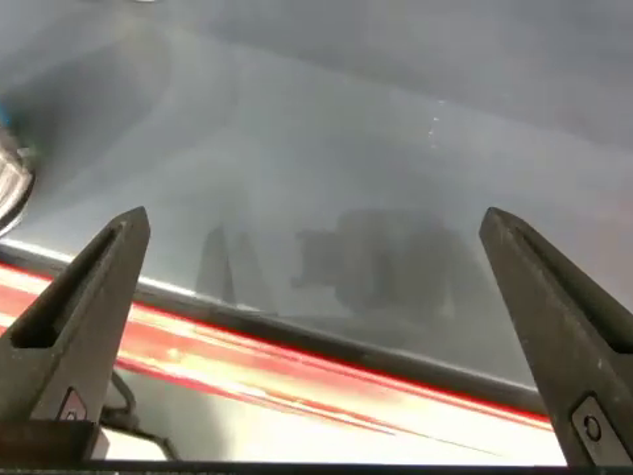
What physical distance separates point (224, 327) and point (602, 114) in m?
0.243

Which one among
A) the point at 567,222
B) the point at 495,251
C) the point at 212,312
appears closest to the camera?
the point at 495,251

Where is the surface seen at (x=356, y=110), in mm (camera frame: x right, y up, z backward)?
(21, 68, -231)

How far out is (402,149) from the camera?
0.228 meters

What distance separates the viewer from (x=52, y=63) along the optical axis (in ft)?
0.688

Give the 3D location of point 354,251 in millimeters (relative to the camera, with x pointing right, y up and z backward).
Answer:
(17, -6, -205)

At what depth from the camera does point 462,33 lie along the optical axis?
26.2 centimetres

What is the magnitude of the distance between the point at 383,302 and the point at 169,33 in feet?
0.583

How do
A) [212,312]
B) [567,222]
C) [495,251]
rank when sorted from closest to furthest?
[495,251] < [212,312] < [567,222]

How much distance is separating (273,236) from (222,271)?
0.029 metres

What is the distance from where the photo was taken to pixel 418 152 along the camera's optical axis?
23.0 cm

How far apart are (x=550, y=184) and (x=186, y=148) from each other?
19.0cm

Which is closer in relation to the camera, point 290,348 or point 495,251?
point 495,251

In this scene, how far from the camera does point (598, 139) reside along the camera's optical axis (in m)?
0.254

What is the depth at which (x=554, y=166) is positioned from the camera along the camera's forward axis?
0.793ft

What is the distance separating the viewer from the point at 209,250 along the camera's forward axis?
0.634 feet

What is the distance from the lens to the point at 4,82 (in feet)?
0.667

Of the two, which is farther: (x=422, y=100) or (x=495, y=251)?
(x=422, y=100)

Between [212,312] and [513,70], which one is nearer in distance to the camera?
[212,312]

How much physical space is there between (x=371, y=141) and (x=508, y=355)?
0.394 feet

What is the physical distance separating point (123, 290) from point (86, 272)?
0.039 ft

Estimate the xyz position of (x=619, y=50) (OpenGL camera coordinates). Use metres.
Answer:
(0.185, 0.115, -0.280)

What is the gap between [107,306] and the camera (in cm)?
9.4
